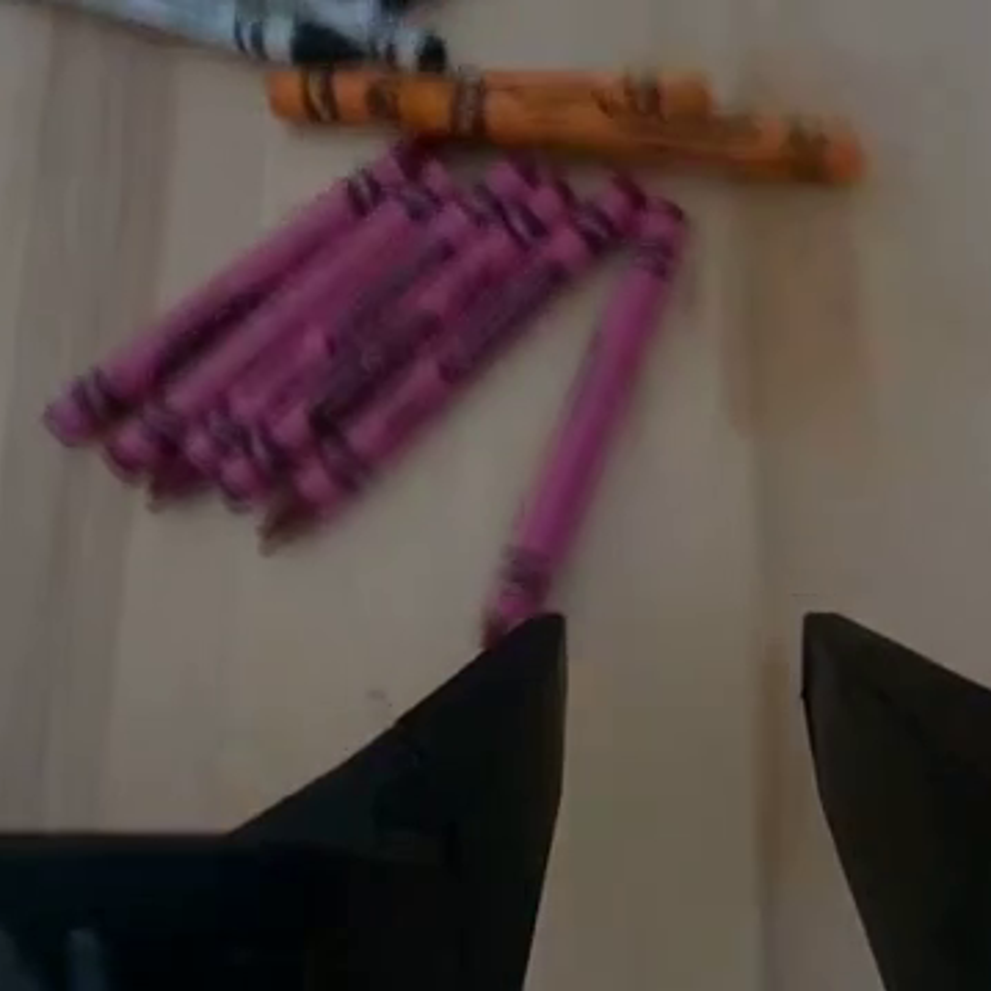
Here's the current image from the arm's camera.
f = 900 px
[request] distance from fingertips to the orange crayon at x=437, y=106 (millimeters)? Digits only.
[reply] 114
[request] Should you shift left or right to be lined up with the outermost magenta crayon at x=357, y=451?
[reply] left
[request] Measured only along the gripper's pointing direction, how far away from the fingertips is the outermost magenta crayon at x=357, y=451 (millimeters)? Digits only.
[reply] 55
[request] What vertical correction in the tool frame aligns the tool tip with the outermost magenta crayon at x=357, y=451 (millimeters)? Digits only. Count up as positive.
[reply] 10
